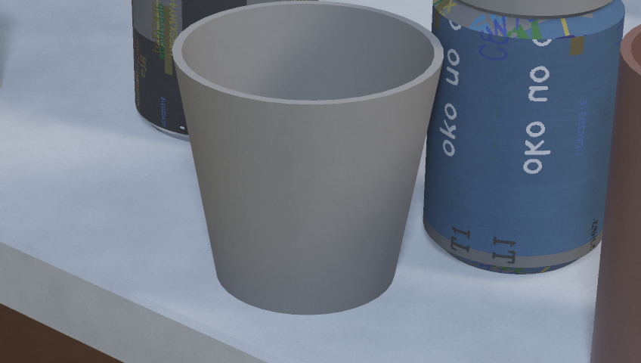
depth reading for the point at column 382, row 342: 57.4 cm.
camera range to the cup seen at column 307, row 163: 55.3 cm.
depth to the point at column 26, row 240: 63.2 cm.
the point at column 421, row 224 distance from the cup seen at column 307, row 163: 10.4 cm.
Euclidean distance the point at column 361, row 279 to the point at column 509, row 198: 5.6 cm.
the point at column 421, row 224 distance from viewpoint: 64.6 cm.
